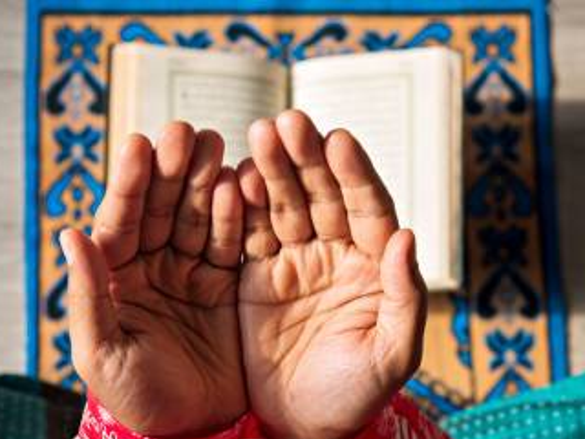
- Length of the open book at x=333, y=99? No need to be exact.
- close to 0.3 m
